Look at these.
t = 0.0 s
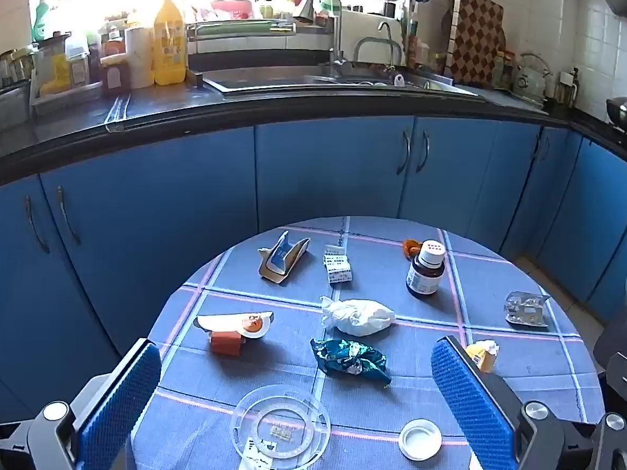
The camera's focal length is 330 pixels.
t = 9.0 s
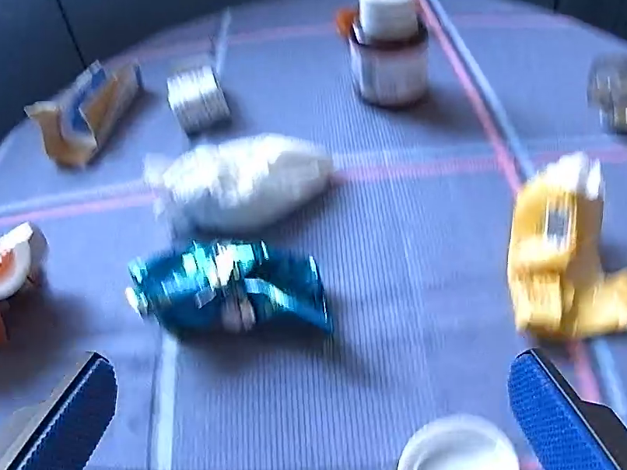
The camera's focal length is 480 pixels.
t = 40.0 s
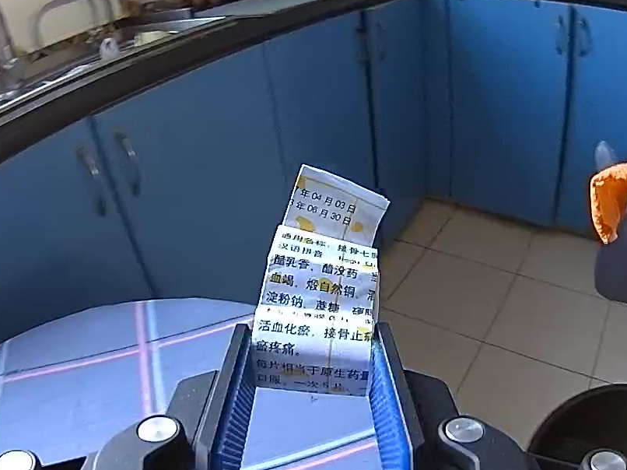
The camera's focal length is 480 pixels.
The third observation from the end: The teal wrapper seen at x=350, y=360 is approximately 3 centimetres in width.
